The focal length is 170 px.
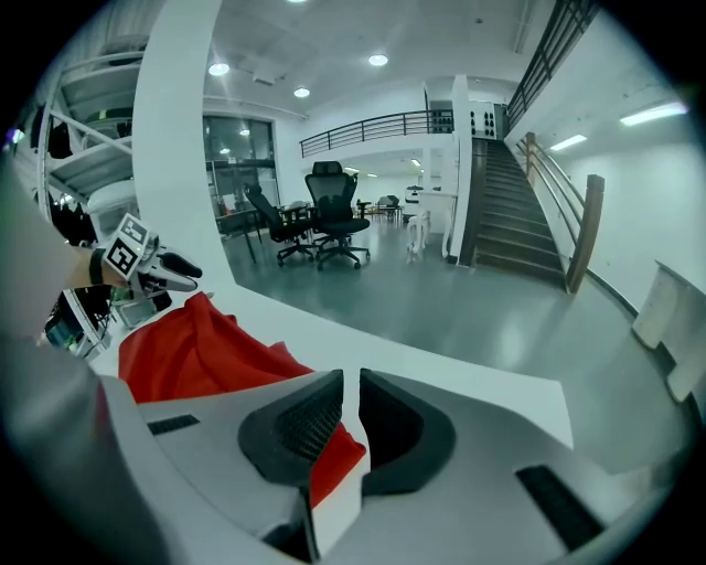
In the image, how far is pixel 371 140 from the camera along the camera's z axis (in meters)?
4.435

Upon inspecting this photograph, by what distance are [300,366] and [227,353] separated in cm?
11.0

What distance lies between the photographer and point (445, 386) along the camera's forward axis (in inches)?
6.19

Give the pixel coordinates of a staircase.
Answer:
(502, 210)

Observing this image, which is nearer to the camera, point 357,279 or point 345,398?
point 345,398

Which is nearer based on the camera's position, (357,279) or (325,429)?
(325,429)

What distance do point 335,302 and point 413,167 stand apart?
6.187 m

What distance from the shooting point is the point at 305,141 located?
515.0cm

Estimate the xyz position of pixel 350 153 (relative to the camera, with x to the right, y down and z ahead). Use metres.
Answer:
(-0.094, -4.701, 4.899)

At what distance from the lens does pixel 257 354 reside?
0.190m

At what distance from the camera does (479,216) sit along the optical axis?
1.376 m

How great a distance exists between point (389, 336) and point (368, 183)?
6.215 meters

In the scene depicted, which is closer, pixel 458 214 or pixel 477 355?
pixel 477 355

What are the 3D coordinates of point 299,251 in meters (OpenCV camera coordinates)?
(-0.715, -0.495, 2.140)

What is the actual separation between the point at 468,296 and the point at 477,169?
123.6 centimetres

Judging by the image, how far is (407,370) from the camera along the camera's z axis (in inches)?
7.18

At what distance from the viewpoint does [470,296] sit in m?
1.175

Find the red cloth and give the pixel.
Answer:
(186, 354)

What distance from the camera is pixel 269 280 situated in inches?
64.50
